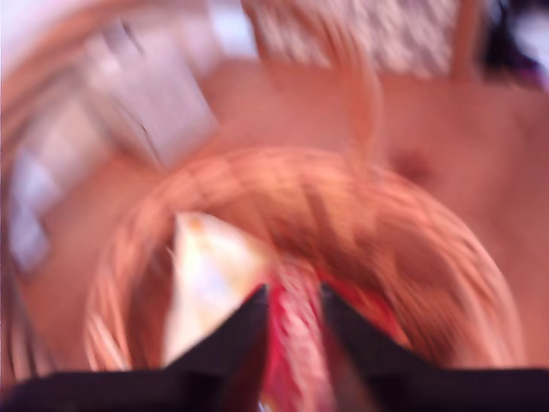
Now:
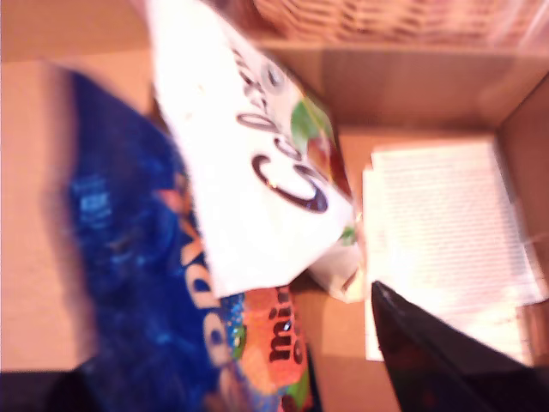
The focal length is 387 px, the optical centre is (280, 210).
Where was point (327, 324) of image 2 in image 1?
out of view
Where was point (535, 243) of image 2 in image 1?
out of view
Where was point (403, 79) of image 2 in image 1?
out of view
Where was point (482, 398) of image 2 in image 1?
on the gripper
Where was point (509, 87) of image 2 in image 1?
out of view
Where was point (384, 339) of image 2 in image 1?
on the gripper
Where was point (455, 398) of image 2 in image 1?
on the gripper
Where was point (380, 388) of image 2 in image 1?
out of view
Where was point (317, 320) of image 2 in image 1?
out of view
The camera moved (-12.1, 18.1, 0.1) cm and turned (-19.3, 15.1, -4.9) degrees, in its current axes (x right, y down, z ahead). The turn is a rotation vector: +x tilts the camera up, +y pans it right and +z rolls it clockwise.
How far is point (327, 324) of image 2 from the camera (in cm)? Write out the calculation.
In image 1: out of view, so can't triangulate
Estimated depth: about 20.7 cm
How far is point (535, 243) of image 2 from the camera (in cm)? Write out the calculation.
In image 1: out of view, so can't triangulate
Estimated depth: about 22.5 cm
